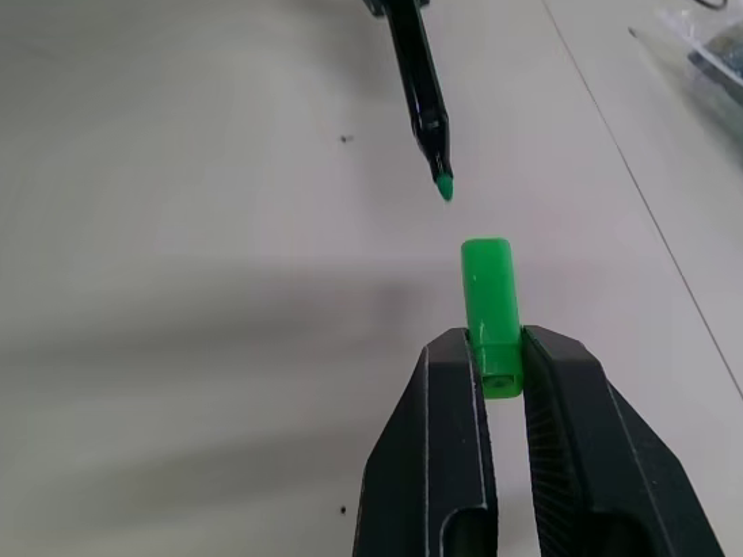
How far apart, point to point, are the marker and the cap? In inches, please. No need to be exact. Number only.
4

